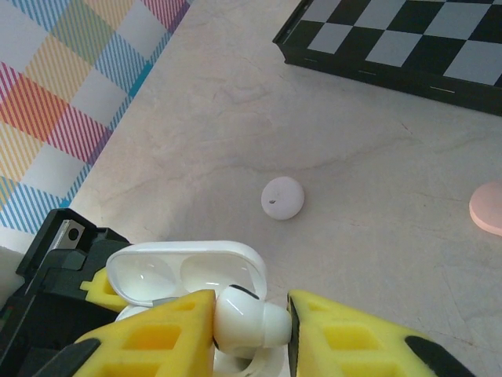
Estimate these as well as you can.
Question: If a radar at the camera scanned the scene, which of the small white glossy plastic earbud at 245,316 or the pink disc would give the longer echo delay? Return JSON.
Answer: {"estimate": "the pink disc"}

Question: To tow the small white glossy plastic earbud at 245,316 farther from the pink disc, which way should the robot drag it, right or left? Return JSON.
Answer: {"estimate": "left"}

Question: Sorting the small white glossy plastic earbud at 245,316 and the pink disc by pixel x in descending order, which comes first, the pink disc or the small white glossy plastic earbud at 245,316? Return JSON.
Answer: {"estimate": "the pink disc"}

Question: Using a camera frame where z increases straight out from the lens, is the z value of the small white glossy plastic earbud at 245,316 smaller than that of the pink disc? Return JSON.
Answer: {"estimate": "yes"}

